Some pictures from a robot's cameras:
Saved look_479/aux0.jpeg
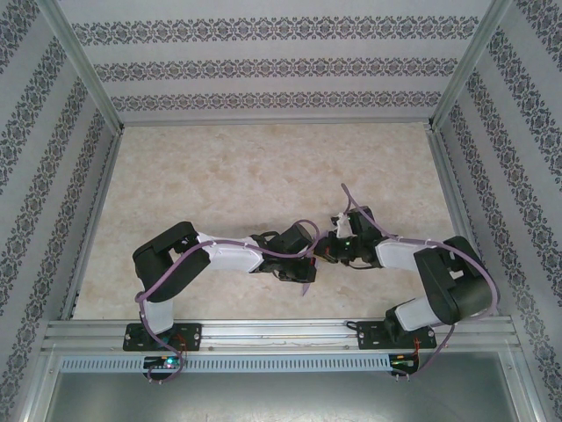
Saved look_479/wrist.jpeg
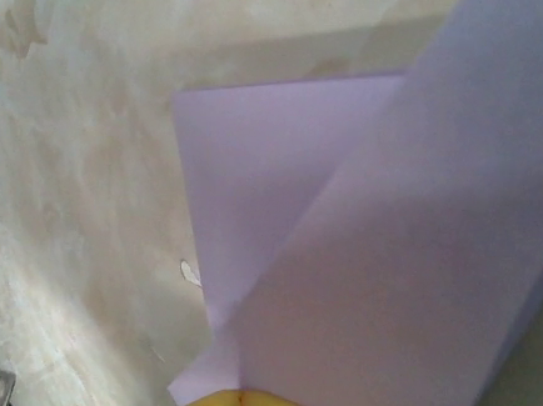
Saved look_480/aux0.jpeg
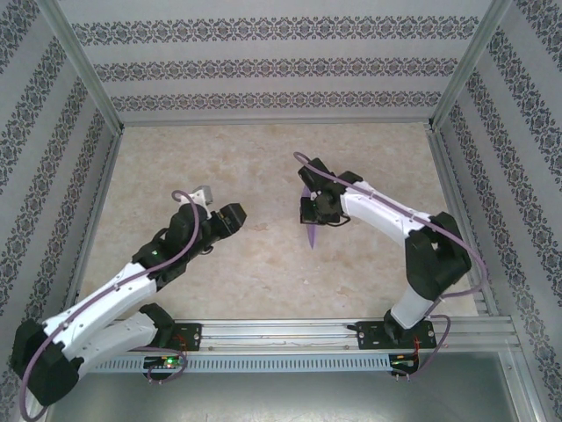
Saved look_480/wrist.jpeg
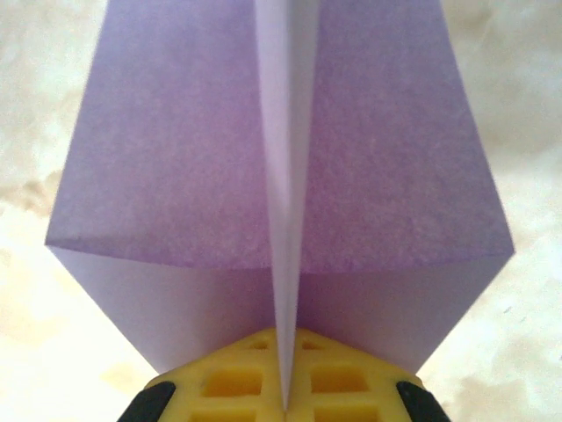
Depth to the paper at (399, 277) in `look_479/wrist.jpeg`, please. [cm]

7.0 cm

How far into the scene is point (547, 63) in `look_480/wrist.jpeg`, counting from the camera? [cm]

13.7 cm

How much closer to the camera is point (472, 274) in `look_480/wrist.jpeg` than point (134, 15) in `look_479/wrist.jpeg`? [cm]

5.7 cm

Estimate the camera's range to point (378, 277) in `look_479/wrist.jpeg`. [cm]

7.1 cm

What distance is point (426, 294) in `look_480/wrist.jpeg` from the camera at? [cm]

7.3 cm

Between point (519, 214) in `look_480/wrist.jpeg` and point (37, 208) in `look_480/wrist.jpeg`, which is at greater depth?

Point (37, 208) in `look_480/wrist.jpeg`

